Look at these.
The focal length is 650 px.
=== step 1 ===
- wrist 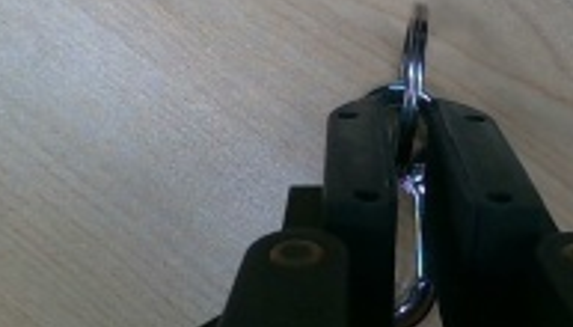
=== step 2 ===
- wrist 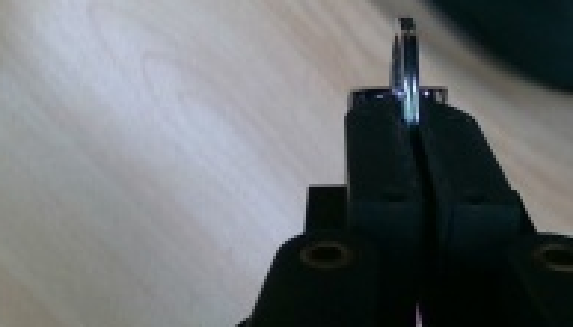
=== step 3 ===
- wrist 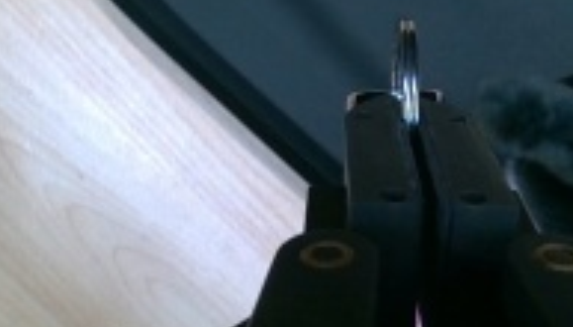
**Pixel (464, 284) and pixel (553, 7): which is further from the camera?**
pixel (553, 7)

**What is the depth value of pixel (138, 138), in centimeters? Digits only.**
30.7

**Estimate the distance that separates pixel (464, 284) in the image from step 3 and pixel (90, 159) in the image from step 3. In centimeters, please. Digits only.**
25.8

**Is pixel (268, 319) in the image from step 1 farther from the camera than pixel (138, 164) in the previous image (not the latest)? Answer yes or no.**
no

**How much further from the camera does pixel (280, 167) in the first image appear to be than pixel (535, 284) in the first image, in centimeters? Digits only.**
5.7

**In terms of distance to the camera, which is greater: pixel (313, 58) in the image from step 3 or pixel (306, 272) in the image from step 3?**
pixel (313, 58) in the image from step 3

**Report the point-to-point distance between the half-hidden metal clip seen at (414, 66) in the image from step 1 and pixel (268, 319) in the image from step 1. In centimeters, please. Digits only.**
6.8

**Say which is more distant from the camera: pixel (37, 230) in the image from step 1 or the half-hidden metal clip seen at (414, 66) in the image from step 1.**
pixel (37, 230) in the image from step 1

